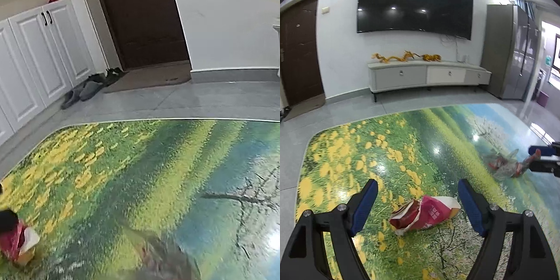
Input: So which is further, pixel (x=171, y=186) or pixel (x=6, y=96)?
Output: pixel (x=6, y=96)
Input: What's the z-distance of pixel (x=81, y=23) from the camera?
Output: about 2.53 meters
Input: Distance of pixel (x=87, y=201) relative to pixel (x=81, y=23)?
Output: about 2.61 meters
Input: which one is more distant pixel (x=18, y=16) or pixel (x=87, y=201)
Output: pixel (x=18, y=16)
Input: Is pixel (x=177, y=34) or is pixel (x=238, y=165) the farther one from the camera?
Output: pixel (x=177, y=34)
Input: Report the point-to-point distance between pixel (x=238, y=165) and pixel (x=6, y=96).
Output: about 2.08 meters
